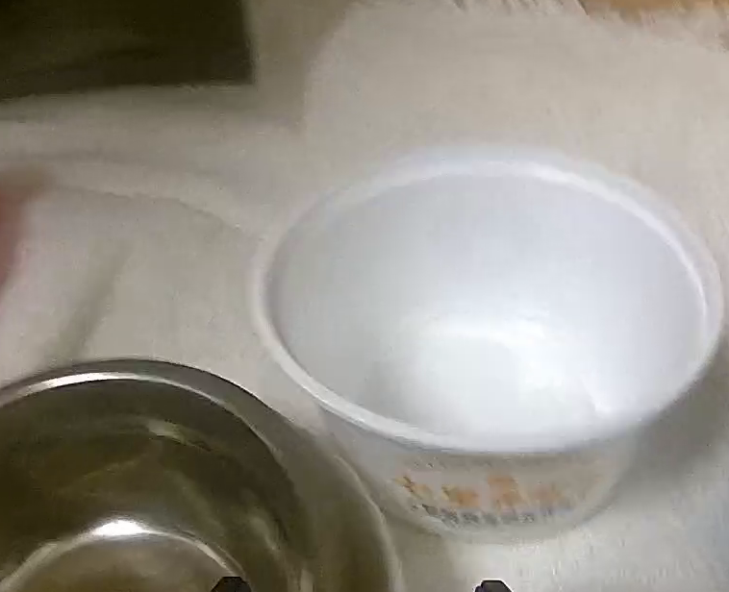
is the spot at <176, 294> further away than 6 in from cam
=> Yes
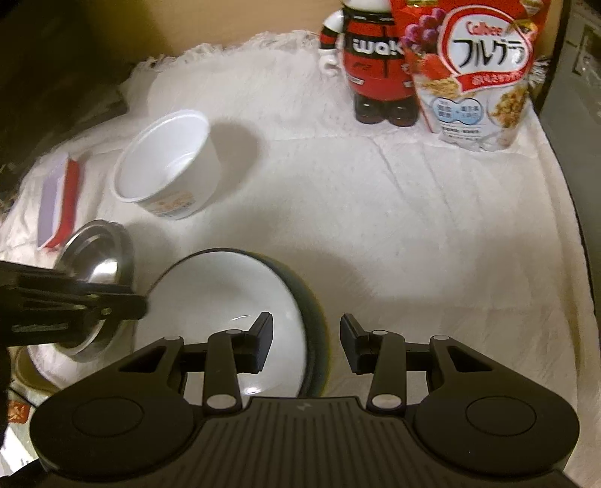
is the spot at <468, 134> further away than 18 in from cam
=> No
